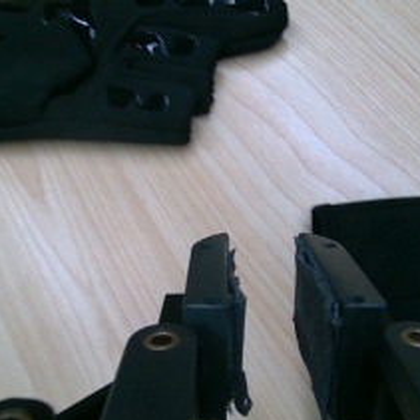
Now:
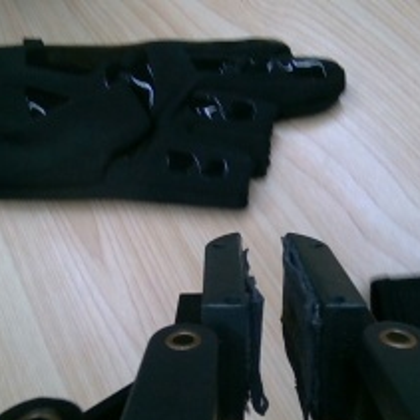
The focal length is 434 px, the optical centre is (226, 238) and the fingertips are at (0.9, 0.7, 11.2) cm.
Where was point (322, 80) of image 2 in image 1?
[264, 14]
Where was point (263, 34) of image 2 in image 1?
out of view
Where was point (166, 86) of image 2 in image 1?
[106, 23]
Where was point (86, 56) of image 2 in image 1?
out of view
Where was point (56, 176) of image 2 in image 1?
out of view
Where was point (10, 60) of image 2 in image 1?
out of view
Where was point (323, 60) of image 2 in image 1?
out of view
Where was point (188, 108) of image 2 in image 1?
[129, 44]
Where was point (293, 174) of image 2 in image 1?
[237, 110]
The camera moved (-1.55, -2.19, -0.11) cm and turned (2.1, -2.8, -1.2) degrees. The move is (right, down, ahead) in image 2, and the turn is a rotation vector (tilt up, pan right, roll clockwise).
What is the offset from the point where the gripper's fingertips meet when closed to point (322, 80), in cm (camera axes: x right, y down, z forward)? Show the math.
Match in image 1: (264, 14)
Lens distortion: small
With the camera's turn undone = (264, 14) rotated by (-2.1, 2.8, 1.2) degrees = (289, 34)
Disparity in y = 34 - 80 = -46 px
Pixels from centre = 34 - 238 = -204 px
Depth = (focal length * move down - pixels from centre * move ahead) / disparity = (434 * (-2.19) - (-204) * (-0.11)) / (-46) = (-950.46 - 22.44) / (-46) = -972.9 / (-46) = 21.1 cm
Right of the camera = (x - centre x) * depth / focal length = (322 - 226) * 21.1 / 434 = 4.7 cm
Down from the camera = (y - centre y) * depth / focal length = (80 - 238) * 21.1 / 434 = -7.7 cm
From the fingertips = (right, down, depth) - fingertips = (4.7, -7.7, 21.1) - (0.9, 0.7, 11.2) = (3.8, -8.4, 9.9) cm
Is that point where the fingertips would close? no
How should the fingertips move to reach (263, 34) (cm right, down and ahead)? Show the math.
Match in image 1: out of view, so can't triangulate
Estimated depth ~ 23.8 cm
Right of the camera = (x - centre x) * depth / focal length = (263 - 226) * 23.8 / 434 = 2.0 cm
Down from the camera = (y - centre y) * depth / focal length = (34 - 238) * 23.8 / 434 = -11.2 cm
From the fingertips = (right, down, depth) - fingertips = (2.0, -11.2, 23.8) - (0.9, 0.7, 11.2) = (1.1, -11.9, 12.6) cm
Is that point where the fingertips would close? no
